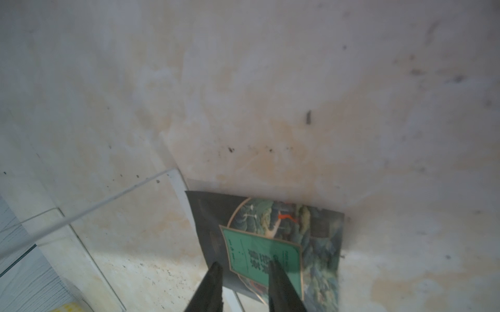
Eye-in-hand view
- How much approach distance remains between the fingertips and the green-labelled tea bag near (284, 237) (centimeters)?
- Approx. 0.7 centimeters.
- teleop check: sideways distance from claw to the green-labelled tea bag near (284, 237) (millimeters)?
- Roughly 20 millimeters to the right for the green-labelled tea bag near (284, 237).
